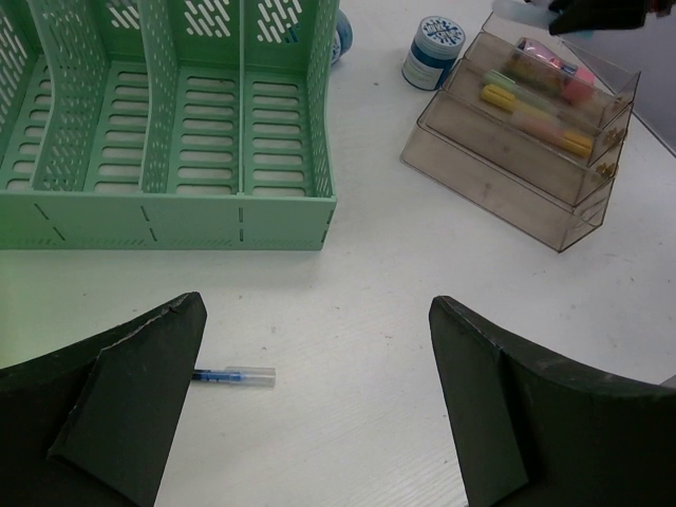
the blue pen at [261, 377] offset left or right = Left by 2.2 in.
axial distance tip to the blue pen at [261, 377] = 2.7 in.
